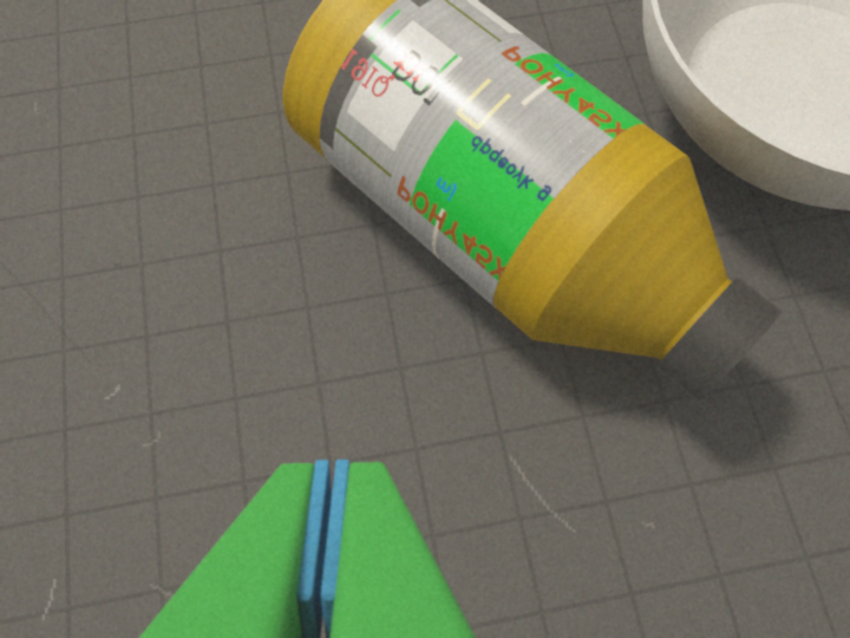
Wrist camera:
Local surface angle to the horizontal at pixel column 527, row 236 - 46 degrees
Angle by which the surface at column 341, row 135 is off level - 69 degrees
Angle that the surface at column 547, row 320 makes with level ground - 80 degrees
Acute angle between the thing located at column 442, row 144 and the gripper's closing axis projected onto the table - 45 degrees
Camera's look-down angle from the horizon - 68 degrees
